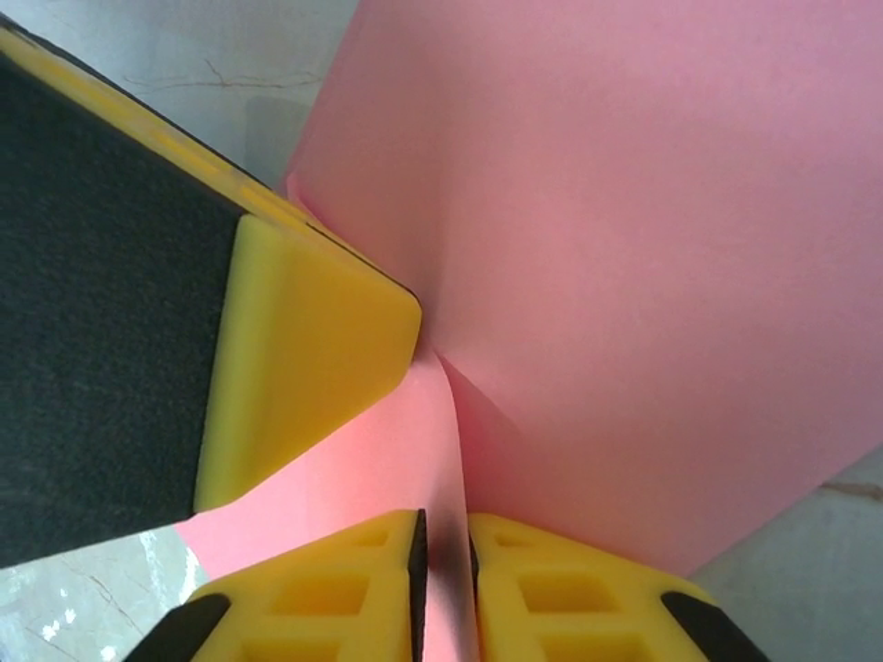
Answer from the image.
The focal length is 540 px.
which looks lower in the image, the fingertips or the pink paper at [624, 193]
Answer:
the fingertips
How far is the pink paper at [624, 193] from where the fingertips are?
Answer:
about 6.2 centimetres
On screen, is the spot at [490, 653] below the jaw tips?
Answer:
yes
